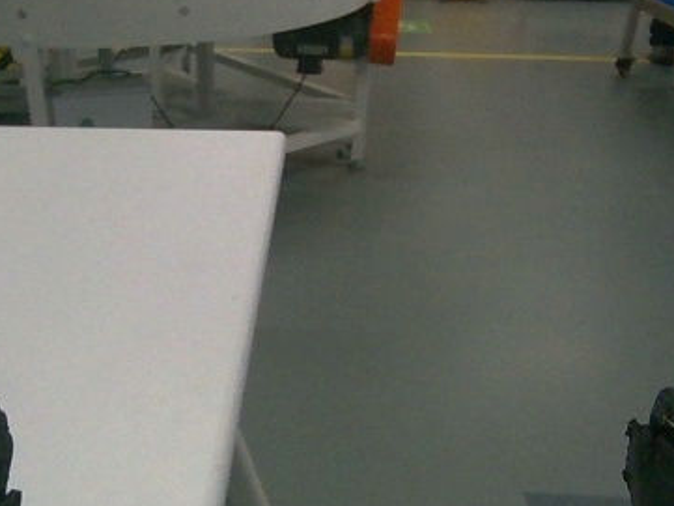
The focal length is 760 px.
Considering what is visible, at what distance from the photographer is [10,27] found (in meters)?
1.680

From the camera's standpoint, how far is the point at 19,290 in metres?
0.590

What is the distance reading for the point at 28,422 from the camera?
45.8 cm

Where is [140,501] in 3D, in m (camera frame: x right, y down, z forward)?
(-0.108, 0.137, 0.405)

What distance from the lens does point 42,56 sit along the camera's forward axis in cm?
173.7

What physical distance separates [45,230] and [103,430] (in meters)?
0.287

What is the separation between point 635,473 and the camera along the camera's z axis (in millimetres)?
111

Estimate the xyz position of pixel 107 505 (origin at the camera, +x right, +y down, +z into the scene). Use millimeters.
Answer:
(-126, 139, 403)

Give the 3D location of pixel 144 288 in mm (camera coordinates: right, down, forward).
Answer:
(-156, 29, 600)

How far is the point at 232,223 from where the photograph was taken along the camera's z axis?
70.1cm

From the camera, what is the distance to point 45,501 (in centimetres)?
40.2

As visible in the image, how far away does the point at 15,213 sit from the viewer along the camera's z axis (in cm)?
70.1

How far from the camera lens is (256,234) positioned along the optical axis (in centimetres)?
68.8
